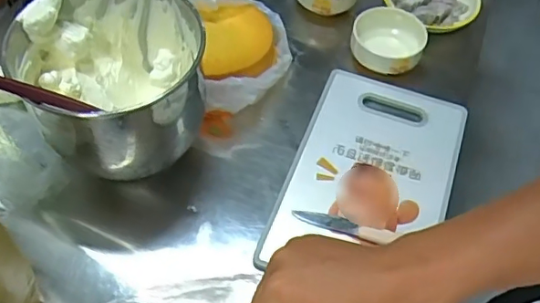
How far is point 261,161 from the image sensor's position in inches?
31.78

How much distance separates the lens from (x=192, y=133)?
732mm

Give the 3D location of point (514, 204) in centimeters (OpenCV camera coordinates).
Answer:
(16.9, 3.7, 37.7)

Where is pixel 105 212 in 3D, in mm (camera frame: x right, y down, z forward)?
(-248, 91, 820)

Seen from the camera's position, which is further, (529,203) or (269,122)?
(269,122)

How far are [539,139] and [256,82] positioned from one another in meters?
1.481

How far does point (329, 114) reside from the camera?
84.9cm

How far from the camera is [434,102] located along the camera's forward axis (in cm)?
87.1

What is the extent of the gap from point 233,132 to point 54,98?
0.321 metres

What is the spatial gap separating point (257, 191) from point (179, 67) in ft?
0.676

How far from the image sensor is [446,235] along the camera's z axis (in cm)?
36.6

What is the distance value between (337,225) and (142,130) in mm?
291

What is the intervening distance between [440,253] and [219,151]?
1.838 feet

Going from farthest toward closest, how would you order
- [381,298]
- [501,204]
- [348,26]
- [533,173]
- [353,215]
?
[533,173] → [348,26] → [353,215] → [501,204] → [381,298]

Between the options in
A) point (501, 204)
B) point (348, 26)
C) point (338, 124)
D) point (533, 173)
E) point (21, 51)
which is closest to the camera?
point (501, 204)

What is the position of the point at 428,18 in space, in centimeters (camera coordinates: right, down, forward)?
(27.6, -23.2, 95.2)

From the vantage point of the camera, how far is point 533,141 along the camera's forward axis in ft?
6.298

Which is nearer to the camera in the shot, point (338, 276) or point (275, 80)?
point (338, 276)

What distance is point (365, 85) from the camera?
2.916 feet

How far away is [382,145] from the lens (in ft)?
2.707

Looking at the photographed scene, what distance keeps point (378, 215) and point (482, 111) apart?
1.273 meters

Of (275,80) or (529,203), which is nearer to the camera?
(529,203)

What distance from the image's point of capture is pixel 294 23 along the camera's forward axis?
100.0cm
